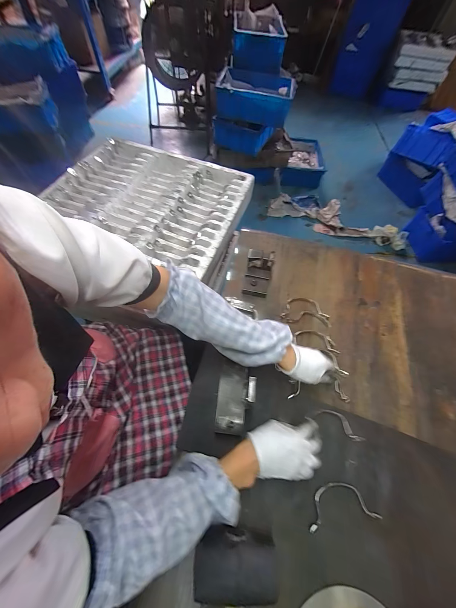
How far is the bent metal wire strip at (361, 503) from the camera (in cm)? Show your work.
Opposite edges: (309, 531), (382, 516)
Actual span ≈ 12.9 cm
Span in pixels = √((382 - 309)² + (531 - 516)²) = 75 px
Focal length ≈ 240 px
Distance = focal length · actual span / span in pixels = 240 · 12.9 / 75 = 41.3 cm
